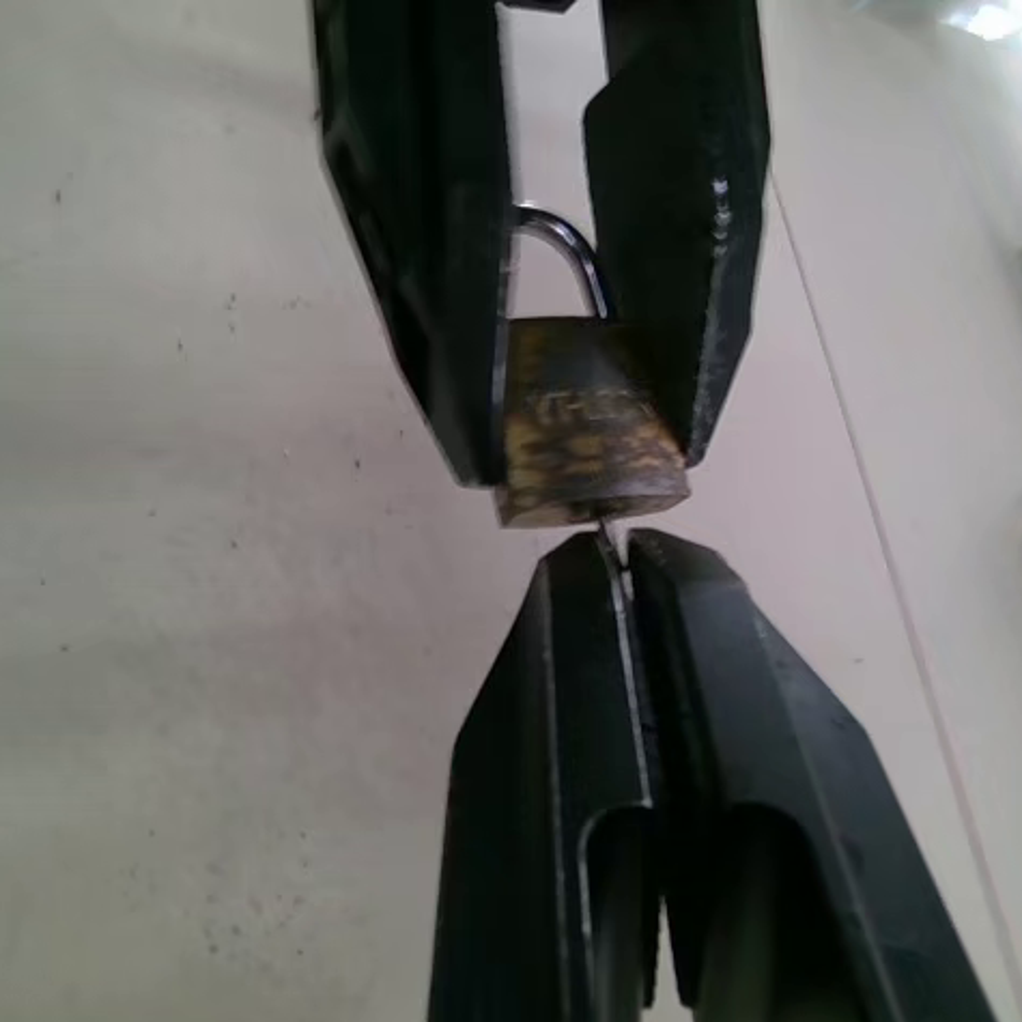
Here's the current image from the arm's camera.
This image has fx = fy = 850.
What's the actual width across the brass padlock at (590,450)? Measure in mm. 19 millimetres
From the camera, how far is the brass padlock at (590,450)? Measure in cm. 9.4 centimetres
